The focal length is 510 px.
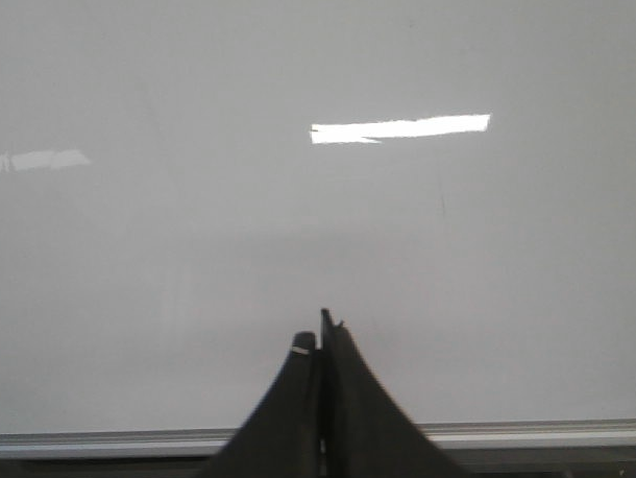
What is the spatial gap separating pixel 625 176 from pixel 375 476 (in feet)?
1.104

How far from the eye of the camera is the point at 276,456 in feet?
0.226

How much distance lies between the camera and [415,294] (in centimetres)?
35.4

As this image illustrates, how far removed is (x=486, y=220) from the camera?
0.343 m

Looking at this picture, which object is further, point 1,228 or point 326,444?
point 1,228

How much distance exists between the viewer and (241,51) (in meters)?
0.334

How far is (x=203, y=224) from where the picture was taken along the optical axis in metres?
0.354

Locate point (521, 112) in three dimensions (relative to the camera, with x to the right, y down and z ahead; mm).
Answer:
(131, -81, 331)

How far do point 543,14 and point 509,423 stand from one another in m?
0.275

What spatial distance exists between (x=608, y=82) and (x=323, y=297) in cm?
22.8

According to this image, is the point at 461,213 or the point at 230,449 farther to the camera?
the point at 461,213

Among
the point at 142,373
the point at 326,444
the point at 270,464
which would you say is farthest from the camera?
the point at 142,373

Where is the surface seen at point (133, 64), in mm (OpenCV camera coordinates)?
(-122, -116, 340)

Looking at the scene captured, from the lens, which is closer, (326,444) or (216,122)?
(326,444)

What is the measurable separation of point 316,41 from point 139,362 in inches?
10.11

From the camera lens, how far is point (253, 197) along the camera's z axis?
34.8 centimetres

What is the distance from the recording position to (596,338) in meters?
0.355

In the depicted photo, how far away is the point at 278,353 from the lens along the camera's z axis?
0.366m

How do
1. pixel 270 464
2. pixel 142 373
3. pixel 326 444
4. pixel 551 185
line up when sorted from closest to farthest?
pixel 270 464 < pixel 326 444 < pixel 551 185 < pixel 142 373

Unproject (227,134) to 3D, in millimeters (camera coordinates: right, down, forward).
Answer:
(-60, -70, 343)

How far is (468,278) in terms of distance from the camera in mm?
351

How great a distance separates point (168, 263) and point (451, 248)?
0.196 m

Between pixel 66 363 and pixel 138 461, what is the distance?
93 mm
